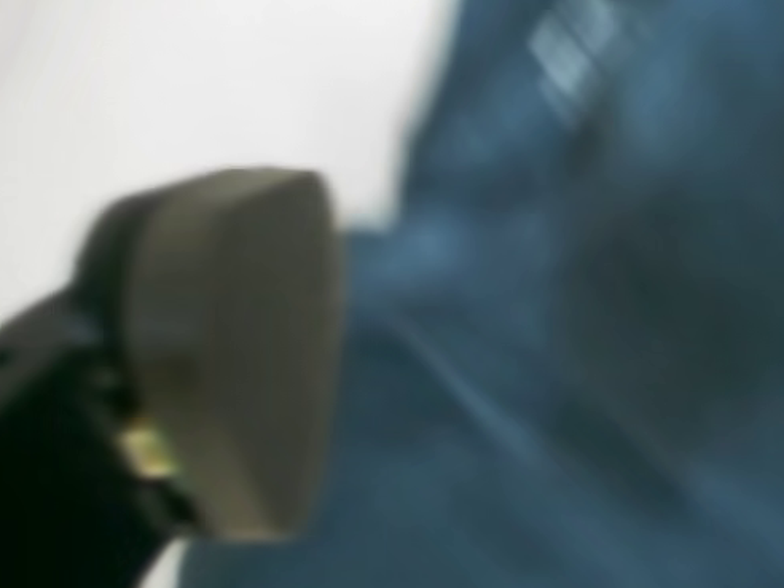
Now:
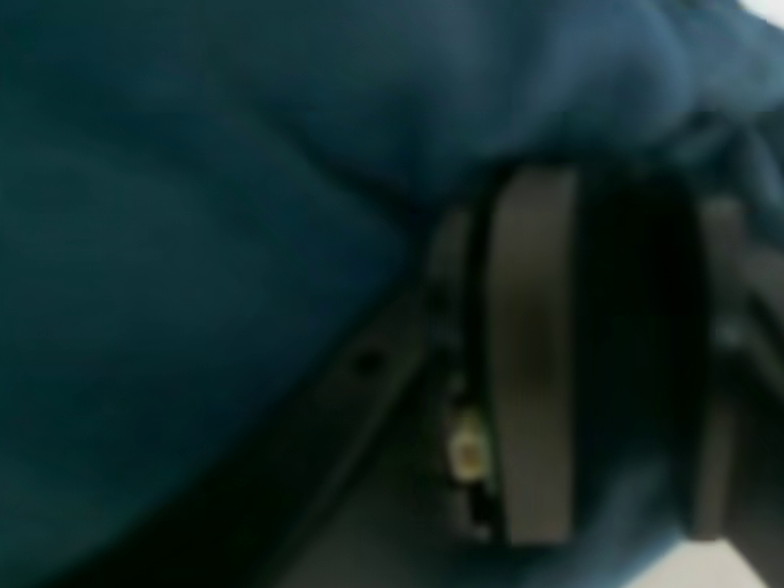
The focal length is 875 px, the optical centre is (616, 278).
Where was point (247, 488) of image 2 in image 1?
on the gripper
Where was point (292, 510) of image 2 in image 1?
on the gripper
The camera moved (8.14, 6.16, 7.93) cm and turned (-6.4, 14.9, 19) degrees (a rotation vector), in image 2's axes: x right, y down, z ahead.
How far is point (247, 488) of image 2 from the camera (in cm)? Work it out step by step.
In image 1: it moves with the camera, so can't triangulate
Estimated depth ~ 6.7 cm
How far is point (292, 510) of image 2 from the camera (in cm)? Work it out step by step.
In image 1: it moves with the camera, so can't triangulate
Estimated depth ~ 6.5 cm
